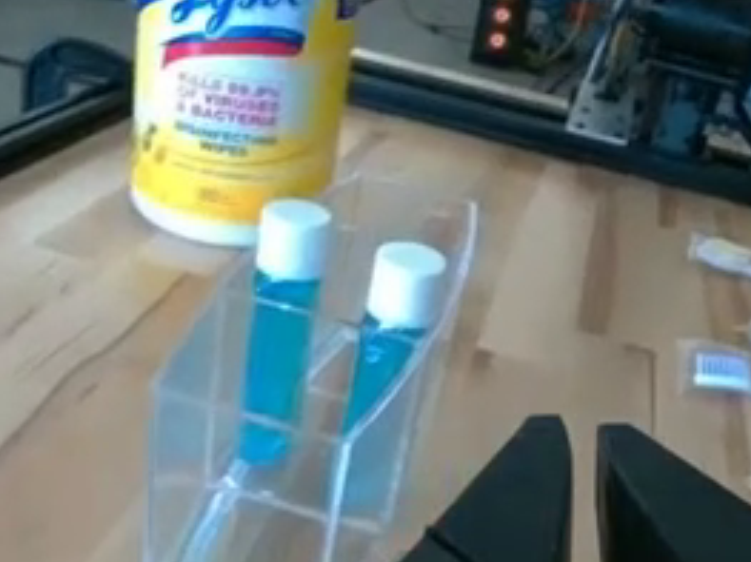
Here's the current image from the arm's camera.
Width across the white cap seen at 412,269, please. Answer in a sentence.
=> Side to side, the width of the white cap seen at 412,269 is about 2.2 cm.
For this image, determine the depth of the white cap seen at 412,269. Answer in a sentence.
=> The distance between the lens and the white cap seen at 412,269 is 29.1 cm.
